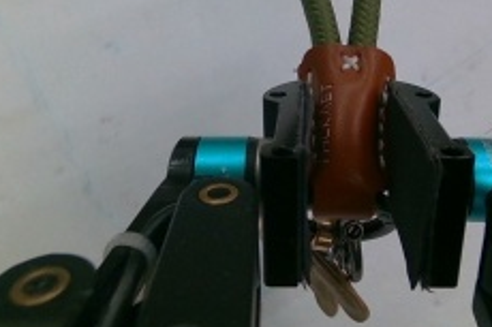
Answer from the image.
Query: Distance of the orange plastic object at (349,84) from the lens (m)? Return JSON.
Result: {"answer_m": 0.109}
